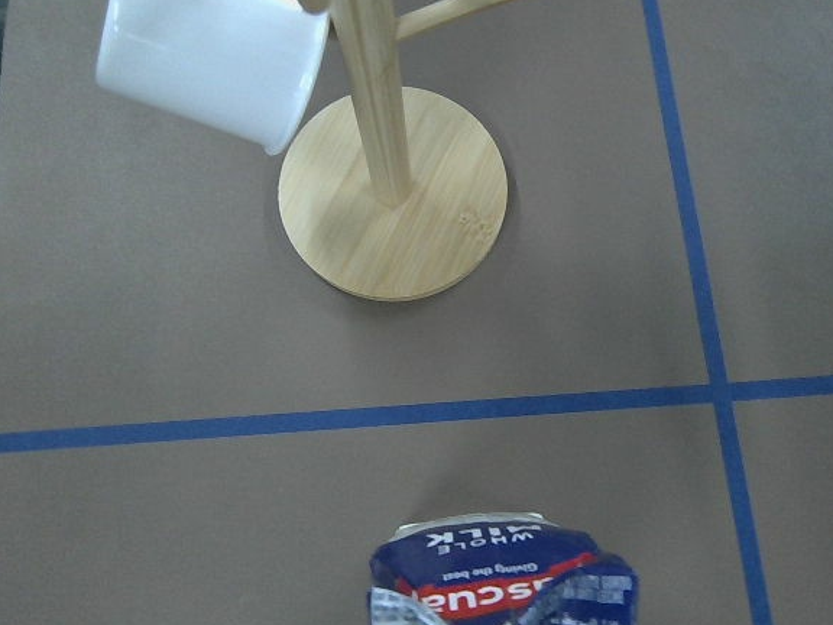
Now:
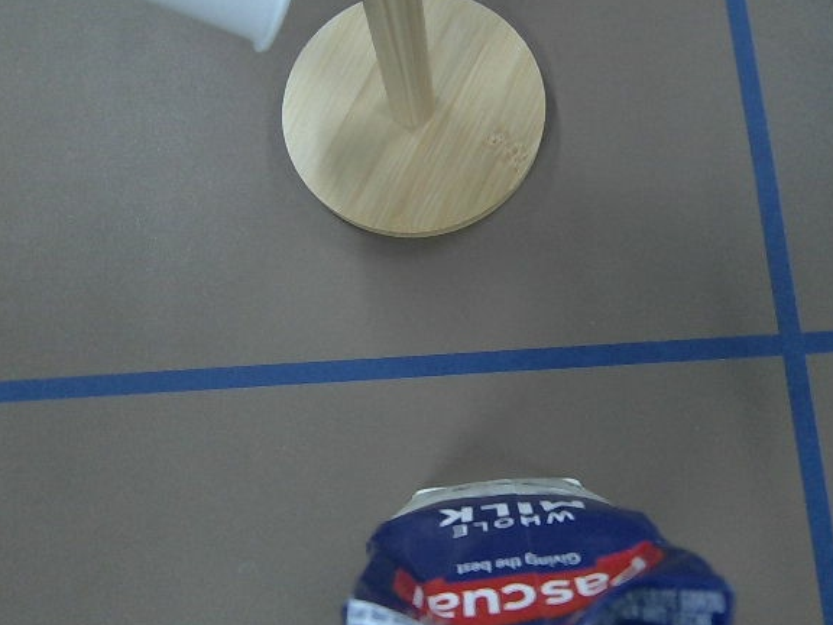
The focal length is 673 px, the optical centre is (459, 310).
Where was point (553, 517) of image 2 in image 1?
[516, 537]
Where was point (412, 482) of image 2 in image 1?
[395, 519]
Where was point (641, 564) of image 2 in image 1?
[579, 566]
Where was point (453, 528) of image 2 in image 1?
[438, 548]
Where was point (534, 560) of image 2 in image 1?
[502, 569]
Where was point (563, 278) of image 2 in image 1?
[524, 336]
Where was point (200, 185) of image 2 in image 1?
[203, 255]
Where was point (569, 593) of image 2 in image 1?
[528, 591]
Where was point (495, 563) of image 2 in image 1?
[472, 572]
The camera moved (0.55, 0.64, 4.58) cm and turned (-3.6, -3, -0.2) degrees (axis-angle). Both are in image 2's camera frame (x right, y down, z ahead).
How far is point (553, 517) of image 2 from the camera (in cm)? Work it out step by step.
Same point in image 1: (516, 537)
Lens distortion: small
With the camera's turn undone = (516, 537) rotated by (3.6, 3, 0.2) degrees = (550, 492)
Parallax in y = 492 - 517 = -25 px
Pixels from centre = 492 - 310 = 182 px
Depth = (focal length * move down - pixels from centre * move ahead) / parallax = (673 * 0.64 - 182 * 4.58) / (-25) = (430.72 - 833.56) / (-25) = -402.84 / (-25) = 16.1 cm
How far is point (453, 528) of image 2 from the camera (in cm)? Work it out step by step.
Same point in image 1: (438, 548)
Lens distortion: small
With the camera's turn undone = (438, 548) rotated by (3.6, 3, 0.2) degrees = (473, 501)
Parallax in y = 501 - 528 = -27 px
Pixels from centre = 501 - 310 = 191 px
Depth = (focal length * move down - pixels from centre * move ahead) / parallax = (673 * 0.64 - 191 * 4.58) / (-27) = (430.72 - 874.78) / (-27) = -444.06 / (-27) = 16.4 cm
